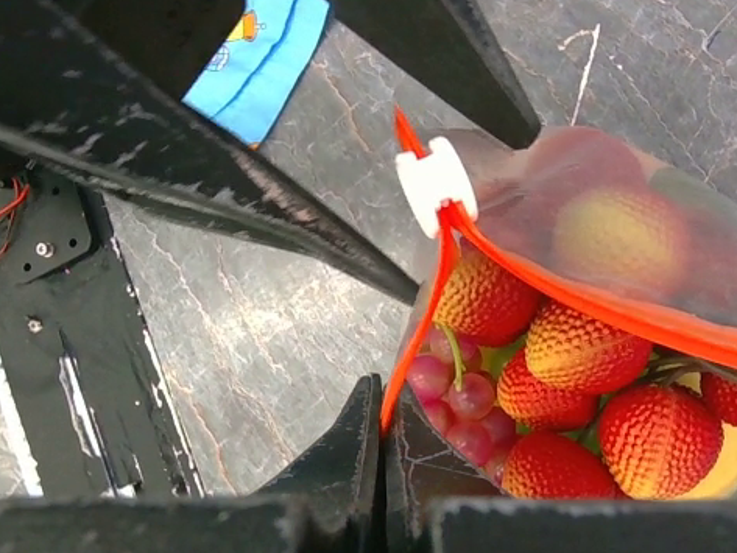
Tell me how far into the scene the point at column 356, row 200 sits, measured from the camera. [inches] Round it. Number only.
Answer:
15
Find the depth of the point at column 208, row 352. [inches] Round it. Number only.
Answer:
15
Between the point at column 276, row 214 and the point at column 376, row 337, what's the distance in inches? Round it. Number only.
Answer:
10
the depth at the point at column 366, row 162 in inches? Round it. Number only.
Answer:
15
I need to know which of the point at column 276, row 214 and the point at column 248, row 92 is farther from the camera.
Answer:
point at column 248, row 92
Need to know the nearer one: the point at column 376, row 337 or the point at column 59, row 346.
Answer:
point at column 376, row 337
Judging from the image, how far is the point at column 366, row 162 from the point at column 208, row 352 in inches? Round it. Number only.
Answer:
6
